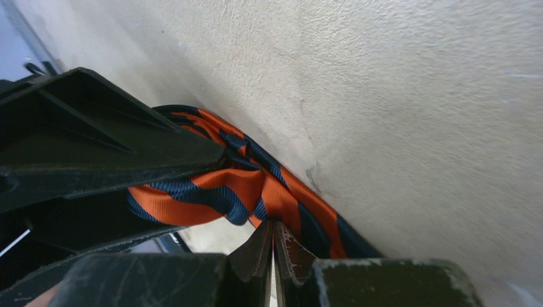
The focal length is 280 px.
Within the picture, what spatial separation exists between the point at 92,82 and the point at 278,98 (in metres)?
0.091

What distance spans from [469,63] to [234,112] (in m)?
0.103

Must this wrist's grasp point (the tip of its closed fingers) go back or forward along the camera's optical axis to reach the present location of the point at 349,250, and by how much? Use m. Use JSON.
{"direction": "back", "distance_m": 0.029}

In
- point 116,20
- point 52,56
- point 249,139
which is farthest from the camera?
point 52,56

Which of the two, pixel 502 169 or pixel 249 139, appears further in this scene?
pixel 249 139

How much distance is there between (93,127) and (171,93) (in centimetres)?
7.5

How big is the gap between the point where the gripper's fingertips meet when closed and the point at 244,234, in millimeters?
59

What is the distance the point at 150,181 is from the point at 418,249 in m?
0.109

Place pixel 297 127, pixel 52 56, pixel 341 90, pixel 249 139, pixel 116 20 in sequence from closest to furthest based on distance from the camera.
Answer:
pixel 341 90 → pixel 297 127 → pixel 249 139 → pixel 116 20 → pixel 52 56

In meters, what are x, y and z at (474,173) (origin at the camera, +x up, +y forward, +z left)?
(-0.004, 0.073, -0.052)

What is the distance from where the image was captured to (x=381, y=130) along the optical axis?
0.285ft

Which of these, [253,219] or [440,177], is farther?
[253,219]

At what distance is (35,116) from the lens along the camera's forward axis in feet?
0.380

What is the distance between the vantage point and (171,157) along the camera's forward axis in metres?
0.125

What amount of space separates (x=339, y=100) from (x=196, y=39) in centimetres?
8.6

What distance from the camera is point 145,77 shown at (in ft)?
0.681

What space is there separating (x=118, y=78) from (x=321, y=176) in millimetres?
229

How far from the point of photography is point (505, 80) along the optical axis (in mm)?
61

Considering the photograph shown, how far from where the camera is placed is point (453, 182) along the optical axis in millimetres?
78

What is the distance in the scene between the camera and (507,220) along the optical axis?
0.072 m

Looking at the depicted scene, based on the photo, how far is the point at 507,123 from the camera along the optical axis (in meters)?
0.063

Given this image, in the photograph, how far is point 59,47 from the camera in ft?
1.258

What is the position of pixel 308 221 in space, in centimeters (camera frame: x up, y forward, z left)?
(-2.9, 12.5, -1.5)

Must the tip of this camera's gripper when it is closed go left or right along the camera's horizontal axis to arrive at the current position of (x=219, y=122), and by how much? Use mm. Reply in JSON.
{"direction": "left", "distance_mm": 28}

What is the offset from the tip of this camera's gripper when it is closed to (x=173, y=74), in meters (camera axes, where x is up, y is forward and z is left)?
(0.087, 0.026, 0.061)

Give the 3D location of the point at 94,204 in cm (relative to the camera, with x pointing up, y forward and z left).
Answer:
(-2.5, 14.4, 9.5)

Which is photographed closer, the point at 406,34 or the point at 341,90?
the point at 406,34
